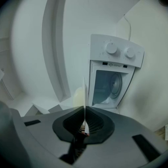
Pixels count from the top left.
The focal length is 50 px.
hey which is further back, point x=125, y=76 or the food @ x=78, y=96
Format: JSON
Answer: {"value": "point x=125, y=76"}
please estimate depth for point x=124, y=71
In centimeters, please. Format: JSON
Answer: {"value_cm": 19.7}
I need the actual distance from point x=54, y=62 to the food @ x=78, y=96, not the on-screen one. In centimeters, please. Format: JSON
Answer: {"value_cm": 64.1}
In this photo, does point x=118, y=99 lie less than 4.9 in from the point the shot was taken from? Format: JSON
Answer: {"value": false}
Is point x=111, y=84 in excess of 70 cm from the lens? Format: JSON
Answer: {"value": false}
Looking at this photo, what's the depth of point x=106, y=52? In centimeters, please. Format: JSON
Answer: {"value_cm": 14.6}
